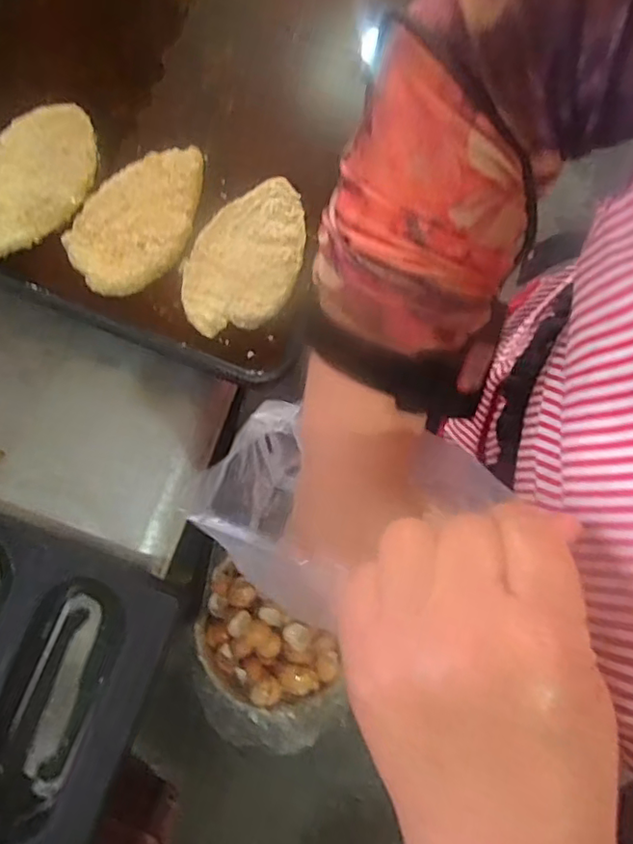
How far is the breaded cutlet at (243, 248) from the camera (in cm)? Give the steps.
Edges: (288, 180), (206, 337)
Actual size ≈ 14.6 cm
Size in pixels = sqrt((288 - 206)^2 + (337 - 180)^2) = 177 px
Focal length ≈ 580 px
Depth = focal length * actual size / size in pixels = 580 * 14.6 / 177 = 47.8 cm
